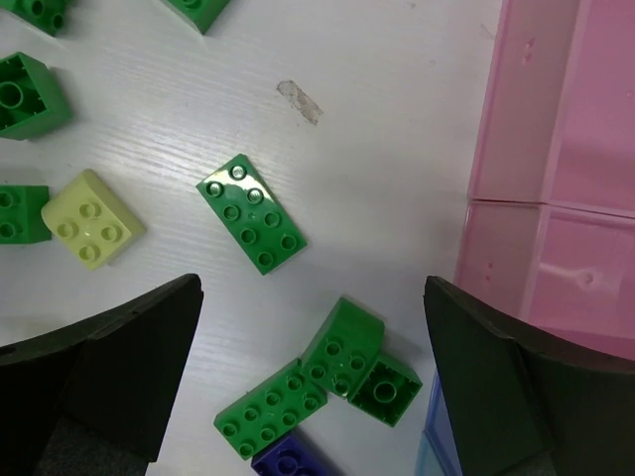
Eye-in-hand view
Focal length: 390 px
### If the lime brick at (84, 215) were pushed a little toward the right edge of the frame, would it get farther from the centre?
no

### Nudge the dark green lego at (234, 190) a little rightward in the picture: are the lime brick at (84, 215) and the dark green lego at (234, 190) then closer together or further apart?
further apart

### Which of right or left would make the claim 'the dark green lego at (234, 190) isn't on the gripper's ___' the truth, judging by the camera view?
right

